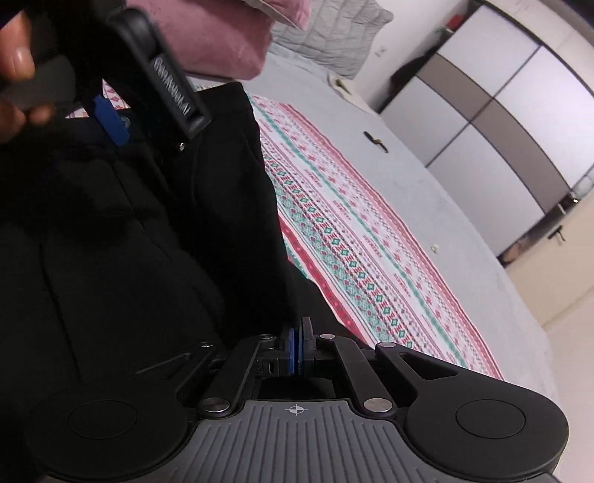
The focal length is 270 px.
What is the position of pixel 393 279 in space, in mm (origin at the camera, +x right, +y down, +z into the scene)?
(140, 37, 393)

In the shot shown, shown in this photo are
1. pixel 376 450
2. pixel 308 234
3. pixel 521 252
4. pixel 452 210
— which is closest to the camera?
pixel 376 450

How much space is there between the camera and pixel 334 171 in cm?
52.5

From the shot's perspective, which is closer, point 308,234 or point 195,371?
point 195,371

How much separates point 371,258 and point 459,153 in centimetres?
187.6

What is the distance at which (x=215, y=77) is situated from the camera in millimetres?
466

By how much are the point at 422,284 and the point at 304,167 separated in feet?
0.919

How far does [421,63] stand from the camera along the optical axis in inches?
67.31

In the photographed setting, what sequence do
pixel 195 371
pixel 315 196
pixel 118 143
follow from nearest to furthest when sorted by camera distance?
pixel 195 371 → pixel 118 143 → pixel 315 196

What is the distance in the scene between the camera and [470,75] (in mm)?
1472

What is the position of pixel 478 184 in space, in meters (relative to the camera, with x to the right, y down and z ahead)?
(1.315, -0.505, 1.682)

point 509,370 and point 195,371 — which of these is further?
point 509,370

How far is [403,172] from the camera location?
870mm

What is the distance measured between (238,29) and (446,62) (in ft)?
6.707

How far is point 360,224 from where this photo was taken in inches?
17.34

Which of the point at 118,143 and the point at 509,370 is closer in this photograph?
the point at 118,143

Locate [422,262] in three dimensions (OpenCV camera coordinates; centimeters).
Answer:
(23.8, 1.7, 49.9)

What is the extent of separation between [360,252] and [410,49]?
2058 mm

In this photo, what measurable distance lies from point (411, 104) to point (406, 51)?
451 mm

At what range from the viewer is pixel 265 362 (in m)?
0.088

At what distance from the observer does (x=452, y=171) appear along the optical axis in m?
1.790

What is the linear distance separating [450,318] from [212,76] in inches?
25.29

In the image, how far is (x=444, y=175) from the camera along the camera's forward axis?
1.828 metres
